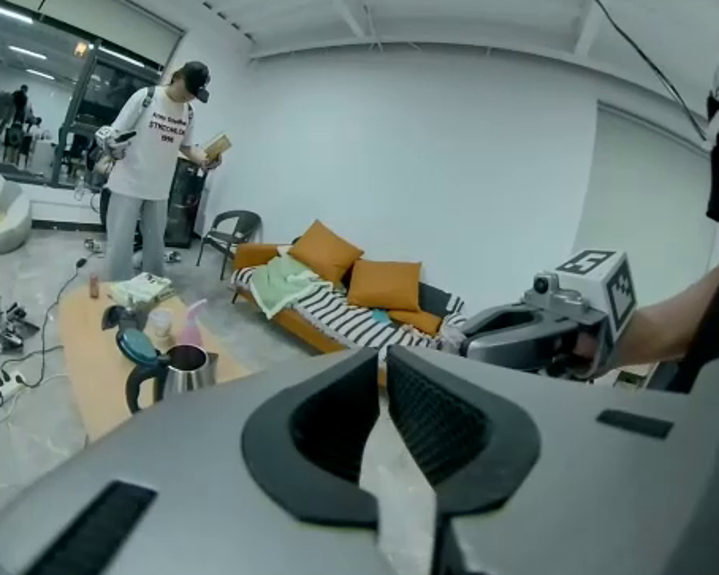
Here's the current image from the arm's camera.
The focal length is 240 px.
distance from camera to the surface at (521,168) - 1.3 m
distance from camera to the surface at (523,95) - 1.2 m
distance from camera to the surface at (296,209) - 2.2 m
distance from camera to the surface at (401,243) - 1.8 m
distance from camera to the surface at (467,247) - 1.6 m
distance from camera to the surface at (219,189) - 2.7 m
the surface at (228,271) depth - 2.4 m
